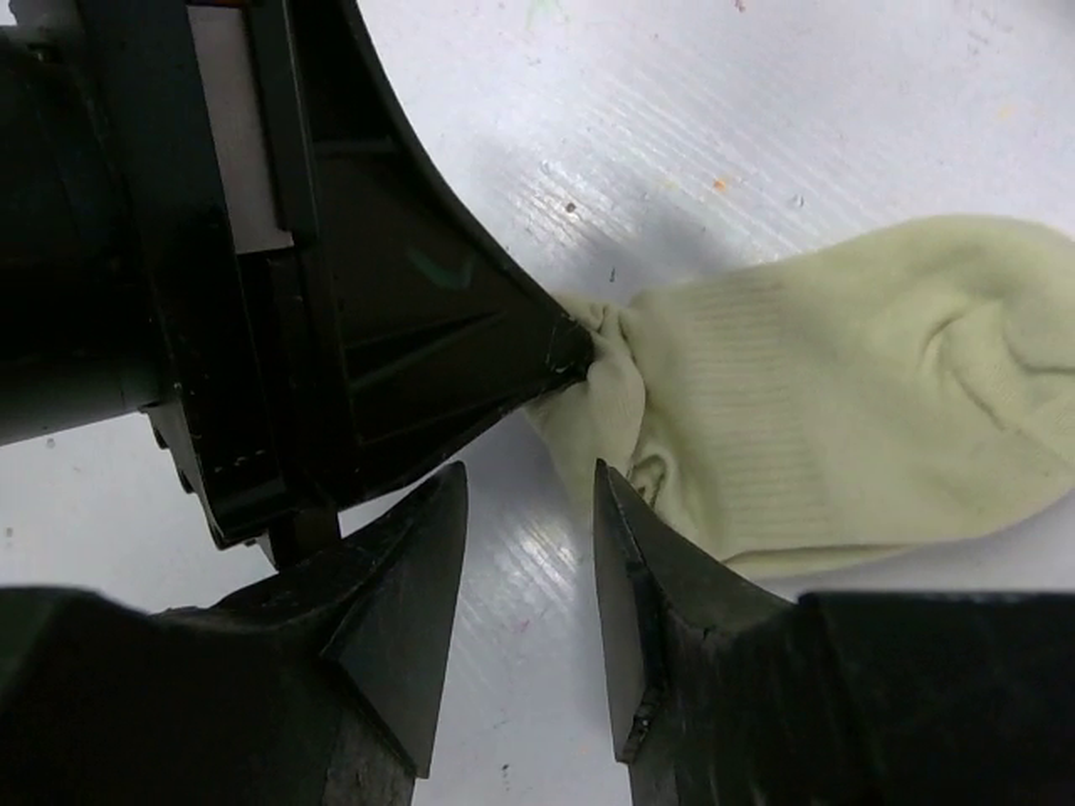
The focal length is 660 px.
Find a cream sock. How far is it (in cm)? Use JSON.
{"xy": [857, 402], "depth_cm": 15.6}
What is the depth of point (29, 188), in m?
0.076
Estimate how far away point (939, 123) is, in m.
0.167
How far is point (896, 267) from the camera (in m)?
0.156
